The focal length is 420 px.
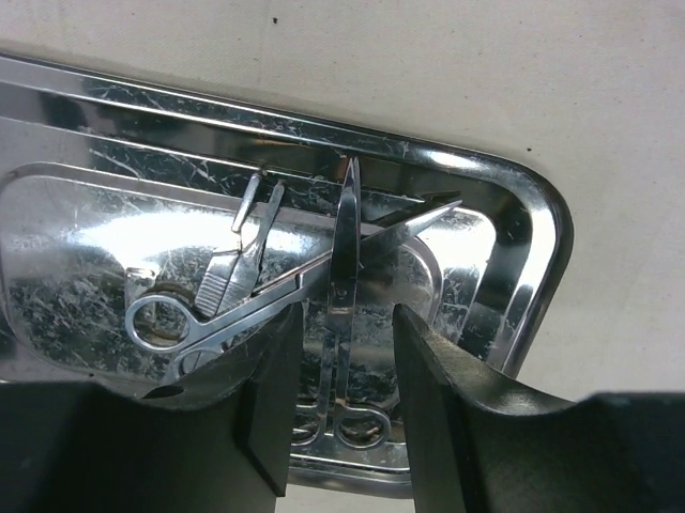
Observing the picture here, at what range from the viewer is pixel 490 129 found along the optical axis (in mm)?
135

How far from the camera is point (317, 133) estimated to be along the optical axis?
0.443 ft

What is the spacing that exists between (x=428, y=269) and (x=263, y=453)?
96mm

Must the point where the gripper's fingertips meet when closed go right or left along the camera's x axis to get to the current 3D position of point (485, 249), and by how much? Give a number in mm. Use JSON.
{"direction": "right", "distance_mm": 51}

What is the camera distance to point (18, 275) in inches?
6.38

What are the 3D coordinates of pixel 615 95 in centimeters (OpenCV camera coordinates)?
(8.3, -5.2, 13.0)

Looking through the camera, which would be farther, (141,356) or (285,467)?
(141,356)

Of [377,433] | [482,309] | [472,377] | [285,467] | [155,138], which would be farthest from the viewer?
[377,433]

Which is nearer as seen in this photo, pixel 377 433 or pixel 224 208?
pixel 224 208

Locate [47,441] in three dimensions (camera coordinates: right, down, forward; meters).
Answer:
(-0.023, 0.013, 0.031)

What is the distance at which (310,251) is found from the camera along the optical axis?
0.513ft

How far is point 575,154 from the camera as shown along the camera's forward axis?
138 mm

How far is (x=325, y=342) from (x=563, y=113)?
0.118 meters

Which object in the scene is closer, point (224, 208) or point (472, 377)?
point (472, 377)

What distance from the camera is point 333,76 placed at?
12.9 centimetres

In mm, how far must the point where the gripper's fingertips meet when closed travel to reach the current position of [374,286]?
17

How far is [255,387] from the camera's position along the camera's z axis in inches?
3.00

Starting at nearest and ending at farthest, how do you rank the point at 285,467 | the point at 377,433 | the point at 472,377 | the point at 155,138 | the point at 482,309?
the point at 472,377
the point at 285,467
the point at 155,138
the point at 482,309
the point at 377,433

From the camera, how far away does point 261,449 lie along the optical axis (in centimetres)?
8.0

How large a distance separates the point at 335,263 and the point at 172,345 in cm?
7.8

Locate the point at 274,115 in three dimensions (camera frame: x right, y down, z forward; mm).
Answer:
(-24, -46, 132)

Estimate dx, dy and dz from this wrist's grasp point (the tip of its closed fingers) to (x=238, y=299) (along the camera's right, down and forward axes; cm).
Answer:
(-4.3, -0.4, 1.5)

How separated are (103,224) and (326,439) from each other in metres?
0.131

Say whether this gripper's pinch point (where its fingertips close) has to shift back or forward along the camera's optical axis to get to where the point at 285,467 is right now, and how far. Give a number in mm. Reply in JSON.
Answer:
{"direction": "back", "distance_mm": 42}

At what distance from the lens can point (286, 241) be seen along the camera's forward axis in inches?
6.09

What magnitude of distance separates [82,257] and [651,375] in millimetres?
235

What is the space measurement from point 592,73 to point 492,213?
5.1cm
